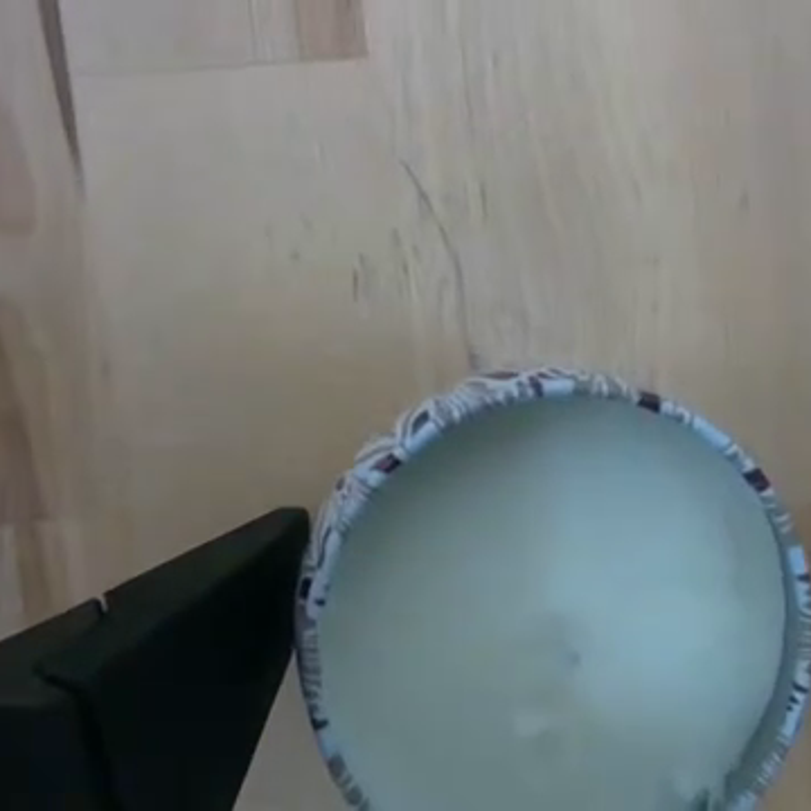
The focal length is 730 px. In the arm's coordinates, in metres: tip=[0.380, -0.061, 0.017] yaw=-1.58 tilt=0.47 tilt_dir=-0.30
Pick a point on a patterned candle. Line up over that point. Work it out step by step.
Patterned candle: at (557, 598)
Spot straight below the gripper: (571, 537)
Error right in the picture ≈ -0.002 m
Error up in the picture ≈ -0.009 m
Picture right, in the arm's axes = (cos(yaw), sin(yaw)) = (cos(-1.58), sin(-1.58)) = (-0.009, -1.000)
Picture up, in the arm's axes = (-sin(yaw), cos(yaw)) = (1.000, -0.009)
Move = error right · picture right + error up · picture up = -0.002 · (-0.009, -1.000) + (-0.009) · (1.000, -0.009) = (-0.009, 0.002) m
Goal = tip + move = (0.380, -0.061) + (-0.009, 0.002) = (0.371, -0.059) m
Length of the move = √((-0.009)² + 0.002²) = 0.009 m
Lined up before moving (within 0.02 m)? 0.009 < 0.02, so yes
